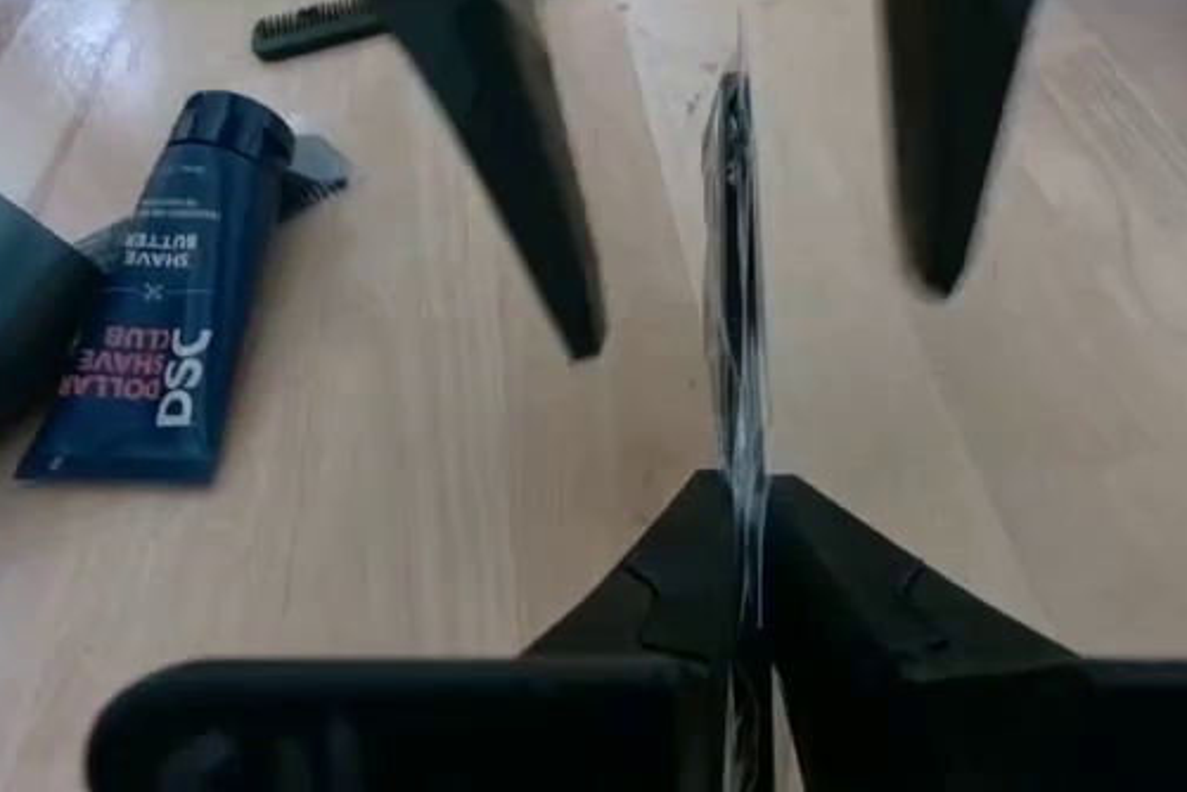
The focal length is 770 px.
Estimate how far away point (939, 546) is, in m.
0.15
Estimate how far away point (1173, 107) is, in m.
0.21
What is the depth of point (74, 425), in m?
0.17
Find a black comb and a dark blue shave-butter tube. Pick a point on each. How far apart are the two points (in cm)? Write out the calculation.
Black comb: at (337, 22), depth ≈ 27.4 cm
Dark blue shave-butter tube: at (131, 428), depth ≈ 17.4 cm
Difference across the image ≈ 13.8 cm
Depth difference = 27.4 − 17.4 = 10.0 cm
Distance = √(difference across the image² + depth difference²) = √(13.8² + 10.0²) = 17.0 cm
